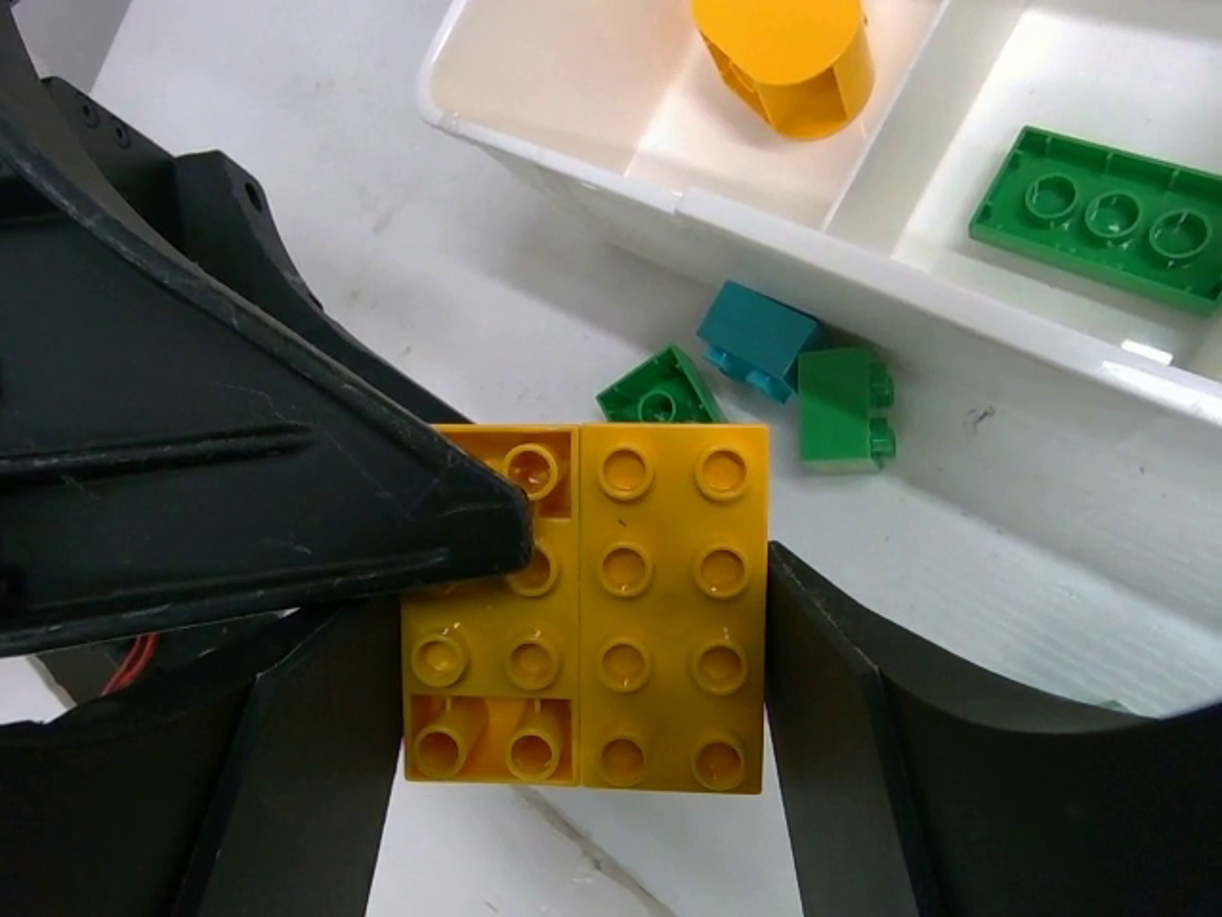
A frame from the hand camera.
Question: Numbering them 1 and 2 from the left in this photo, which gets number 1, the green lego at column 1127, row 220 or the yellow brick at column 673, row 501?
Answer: the yellow brick

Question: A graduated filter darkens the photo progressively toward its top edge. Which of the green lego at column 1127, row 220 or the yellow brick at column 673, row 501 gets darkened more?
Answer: the green lego

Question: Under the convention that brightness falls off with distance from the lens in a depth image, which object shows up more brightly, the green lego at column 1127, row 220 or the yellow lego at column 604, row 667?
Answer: the yellow lego

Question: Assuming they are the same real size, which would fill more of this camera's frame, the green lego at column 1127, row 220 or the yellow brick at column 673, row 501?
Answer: the yellow brick

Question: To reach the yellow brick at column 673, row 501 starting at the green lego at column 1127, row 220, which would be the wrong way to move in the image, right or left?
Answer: right

